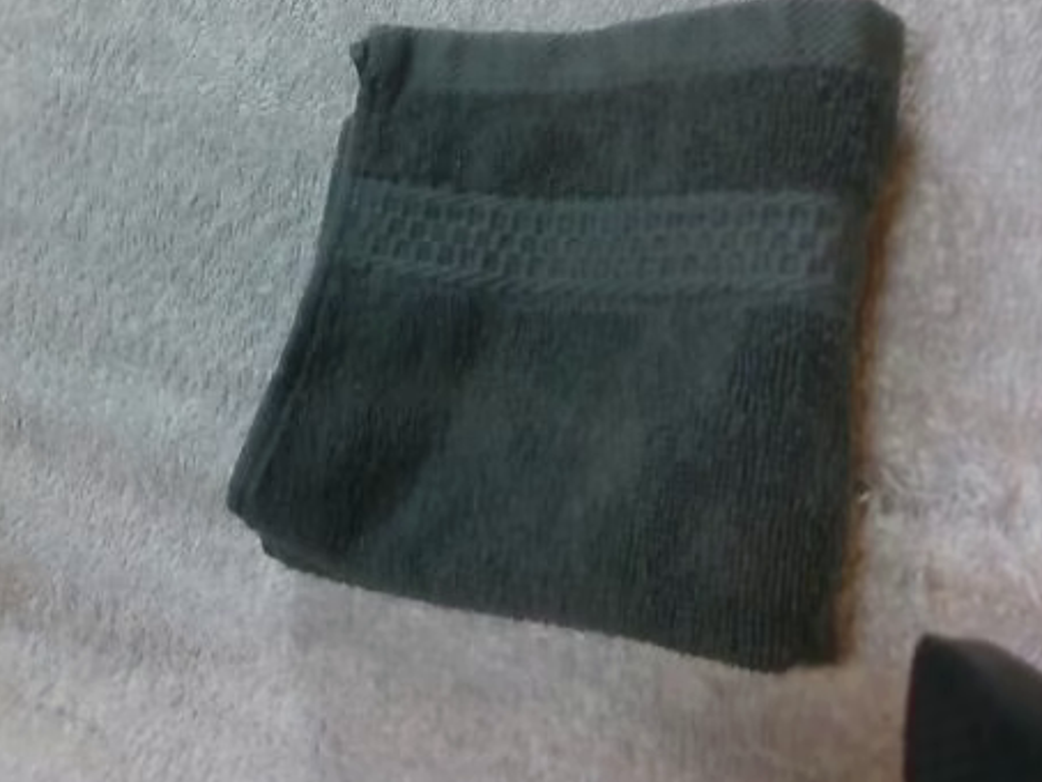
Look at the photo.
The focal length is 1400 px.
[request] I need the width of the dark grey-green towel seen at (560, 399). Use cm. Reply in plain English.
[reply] roughly 14.7 centimetres
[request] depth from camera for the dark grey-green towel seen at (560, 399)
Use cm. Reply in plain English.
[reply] 36.0 centimetres.
